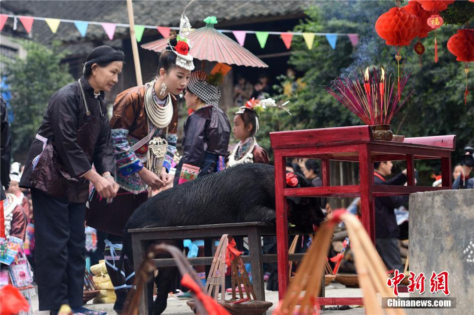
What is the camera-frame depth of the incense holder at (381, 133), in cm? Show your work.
Opposite edges: (371, 132), (392, 132)
Real size across the line of sight ≈ 11.2 cm
Apparent size = 392 - 371 = 21 px
Focal length ≈ 1250 px
Depth = focal length * real size / apparent size = 1250 * 11.2 / 21 = 666.7 cm
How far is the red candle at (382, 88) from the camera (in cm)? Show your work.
Opposite edges: (382, 66), (381, 105)
Real size across the line of sight ≈ 21.4 cm
Apparent size = sqrt((382 - 381)^2 + (105 - 66)^2) = 39 px
Depth = focal length * real size / apparent size = 1250 * 21.4 / 39 = 685.9 cm
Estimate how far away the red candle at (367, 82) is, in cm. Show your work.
Opposite edges: (366, 67), (368, 101)
Real size across the line of sight ≈ 19.1 cm
Apparent size = sqrt((368 - 366)^2 + (101 - 67)^2) = 34 px
Depth = focal length * real size / apparent size = 1250 * 19.1 / 34 = 702.2 cm
